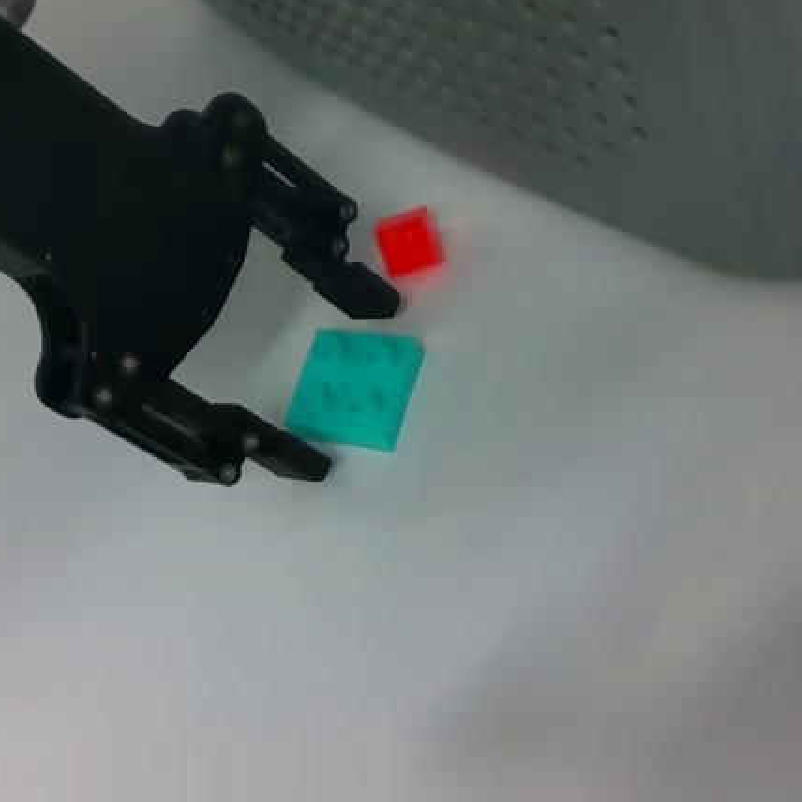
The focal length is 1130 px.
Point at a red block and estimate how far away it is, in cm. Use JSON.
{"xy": [409, 240], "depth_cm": 32.6}
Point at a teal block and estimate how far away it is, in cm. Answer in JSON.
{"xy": [355, 385], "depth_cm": 31.1}
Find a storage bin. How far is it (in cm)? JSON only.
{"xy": [578, 53], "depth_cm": 24.2}
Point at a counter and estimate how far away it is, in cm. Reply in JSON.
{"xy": [578, 615], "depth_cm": 26.5}
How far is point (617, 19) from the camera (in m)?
0.221
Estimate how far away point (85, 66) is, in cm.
45.2
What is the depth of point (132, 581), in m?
0.324
